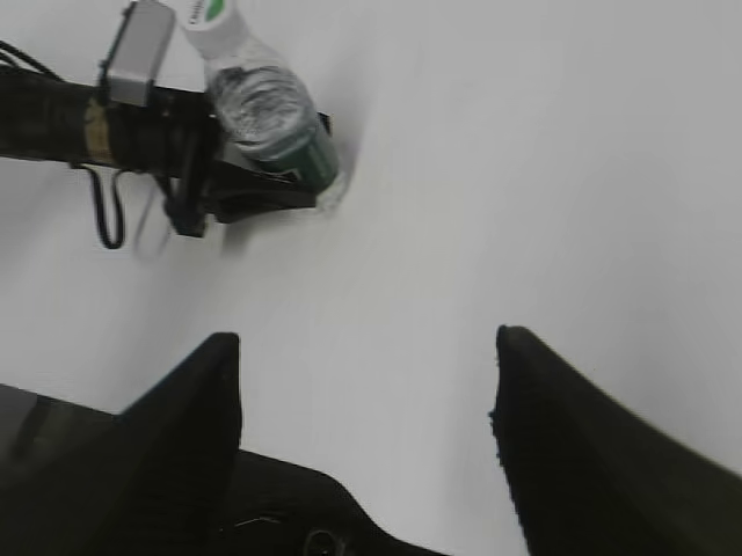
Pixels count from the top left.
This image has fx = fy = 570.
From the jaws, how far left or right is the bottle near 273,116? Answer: The TCP must translate sideways to align with the bottle near 273,116, by 0.053 meters left.
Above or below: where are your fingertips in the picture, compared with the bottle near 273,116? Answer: The fingertips appear below the bottle near 273,116 in the picture.
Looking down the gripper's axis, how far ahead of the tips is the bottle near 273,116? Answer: Measured along the approach axis, the fingertips are short of the bottle near 273,116 by 0.252 meters.
